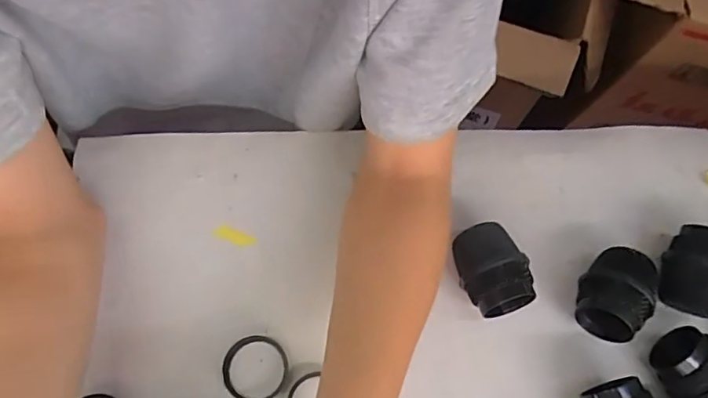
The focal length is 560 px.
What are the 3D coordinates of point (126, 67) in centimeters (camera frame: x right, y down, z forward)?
(-18.0, -10.4, 44.2)

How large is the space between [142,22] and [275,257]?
185 mm

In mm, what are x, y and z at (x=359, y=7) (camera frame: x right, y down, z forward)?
(3, -104, 301)

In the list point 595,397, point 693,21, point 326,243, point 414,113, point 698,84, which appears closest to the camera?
point 414,113

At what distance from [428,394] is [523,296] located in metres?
0.092

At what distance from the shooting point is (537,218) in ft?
1.409

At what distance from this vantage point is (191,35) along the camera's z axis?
1.149 ft

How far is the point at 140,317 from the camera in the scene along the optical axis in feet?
1.293

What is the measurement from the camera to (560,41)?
2.331 feet

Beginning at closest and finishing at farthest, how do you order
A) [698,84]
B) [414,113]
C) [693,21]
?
[414,113] → [693,21] → [698,84]

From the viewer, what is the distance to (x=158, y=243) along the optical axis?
1.347 feet

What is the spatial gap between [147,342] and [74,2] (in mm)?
224

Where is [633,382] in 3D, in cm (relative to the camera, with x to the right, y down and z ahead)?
(17.9, 11.7, 35.6)

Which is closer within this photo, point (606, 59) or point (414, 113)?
point (414, 113)

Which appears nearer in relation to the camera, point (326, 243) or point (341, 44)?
point (341, 44)

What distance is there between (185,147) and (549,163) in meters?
0.286

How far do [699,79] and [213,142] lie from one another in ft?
2.446

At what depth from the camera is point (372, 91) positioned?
1.093 feet

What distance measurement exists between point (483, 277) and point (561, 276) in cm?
7.6

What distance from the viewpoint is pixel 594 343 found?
39.3cm

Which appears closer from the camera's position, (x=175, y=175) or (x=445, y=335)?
(x=445, y=335)

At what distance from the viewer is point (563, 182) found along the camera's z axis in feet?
1.446

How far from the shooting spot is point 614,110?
94.1 centimetres
